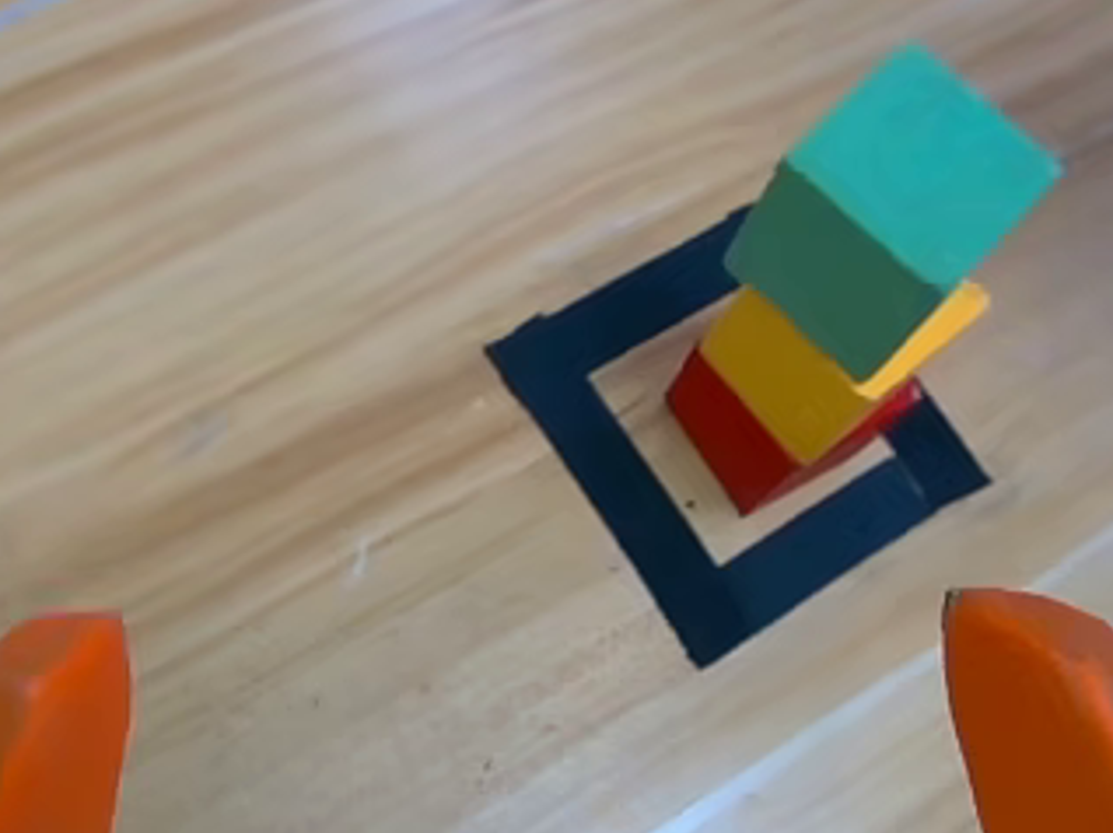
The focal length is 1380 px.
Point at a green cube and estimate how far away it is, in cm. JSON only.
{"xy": [915, 180], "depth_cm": 26.0}
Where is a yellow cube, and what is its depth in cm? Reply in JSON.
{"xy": [757, 351], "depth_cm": 31.4}
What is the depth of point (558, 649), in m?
0.349
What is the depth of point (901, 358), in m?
0.290
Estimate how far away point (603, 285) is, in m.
0.381
